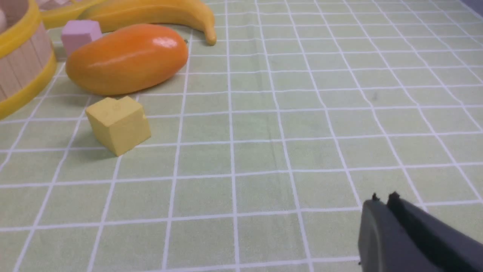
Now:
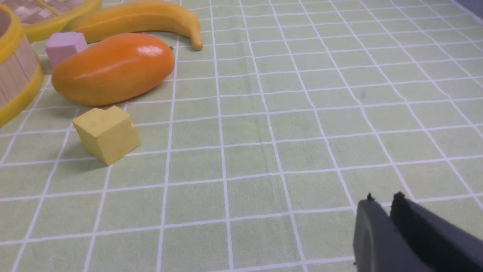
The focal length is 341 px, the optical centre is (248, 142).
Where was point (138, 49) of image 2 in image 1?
[153, 40]
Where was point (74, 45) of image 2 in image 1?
[89, 33]
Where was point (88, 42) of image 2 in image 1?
[103, 31]
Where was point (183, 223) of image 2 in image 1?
[190, 216]
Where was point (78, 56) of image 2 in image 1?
[93, 44]
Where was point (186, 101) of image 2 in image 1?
[197, 95]
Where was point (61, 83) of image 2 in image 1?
[75, 71]
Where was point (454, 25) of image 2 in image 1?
[469, 32]
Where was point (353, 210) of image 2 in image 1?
[360, 211]
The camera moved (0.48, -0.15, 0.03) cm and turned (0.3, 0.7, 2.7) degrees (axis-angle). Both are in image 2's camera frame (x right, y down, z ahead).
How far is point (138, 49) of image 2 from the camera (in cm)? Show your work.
Same point in image 1: (153, 40)
Lens distortion: small
Corrected for the turn = (153, 40) rotated by (-0.3, -0.7, -2.7) degrees = (144, 46)
Shift in x = 144 − 138 = 6 px, too small to triangulate
Estimated depth ≈ 34.1 cm
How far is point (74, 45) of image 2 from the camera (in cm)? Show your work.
Same point in image 1: (89, 33)
Lens distortion: small
Corrected for the turn = (89, 33) rotated by (-0.3, -0.7, -2.7) degrees = (79, 42)
Shift in x = 79 − 74 = 5 px, too small to triangulate
Estimated depth ≈ 38.3 cm
